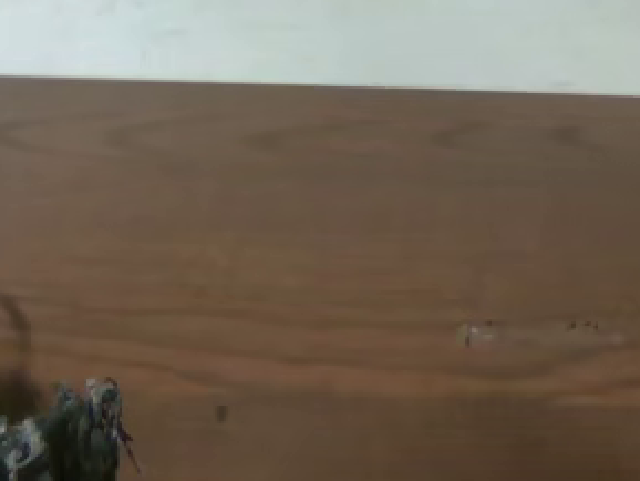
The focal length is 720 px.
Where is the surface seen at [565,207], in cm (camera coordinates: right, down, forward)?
(15.8, -2.1, 44.4)

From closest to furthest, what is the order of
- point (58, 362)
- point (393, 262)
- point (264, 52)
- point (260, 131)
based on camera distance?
point (58, 362) < point (393, 262) < point (260, 131) < point (264, 52)

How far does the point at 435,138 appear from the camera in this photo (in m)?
0.530

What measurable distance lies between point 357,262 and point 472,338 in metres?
0.087

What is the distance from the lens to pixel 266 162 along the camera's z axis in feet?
1.685

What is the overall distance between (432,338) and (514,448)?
0.075 metres

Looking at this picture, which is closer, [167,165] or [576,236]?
[576,236]

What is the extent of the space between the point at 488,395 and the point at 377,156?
236mm

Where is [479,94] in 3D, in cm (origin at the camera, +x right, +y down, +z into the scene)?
(13.7, -12.5, 59.6)

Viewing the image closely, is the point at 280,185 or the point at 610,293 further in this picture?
the point at 280,185

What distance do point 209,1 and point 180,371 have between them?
1.164 ft

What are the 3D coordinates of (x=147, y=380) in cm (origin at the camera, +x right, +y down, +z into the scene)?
(-7.6, 6.2, 34.8)

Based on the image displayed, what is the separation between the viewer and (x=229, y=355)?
14.08 inches

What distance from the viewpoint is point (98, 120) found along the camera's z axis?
1.914 ft

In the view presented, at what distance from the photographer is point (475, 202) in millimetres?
456

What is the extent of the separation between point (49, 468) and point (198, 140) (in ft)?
1.541

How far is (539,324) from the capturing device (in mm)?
356

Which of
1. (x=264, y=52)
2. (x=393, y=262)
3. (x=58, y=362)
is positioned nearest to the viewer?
(x=58, y=362)

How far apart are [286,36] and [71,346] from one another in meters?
0.331

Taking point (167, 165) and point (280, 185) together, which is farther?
point (167, 165)

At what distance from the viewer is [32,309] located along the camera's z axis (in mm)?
398

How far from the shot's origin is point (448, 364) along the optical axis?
34.0 centimetres

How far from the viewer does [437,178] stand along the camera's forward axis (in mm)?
483
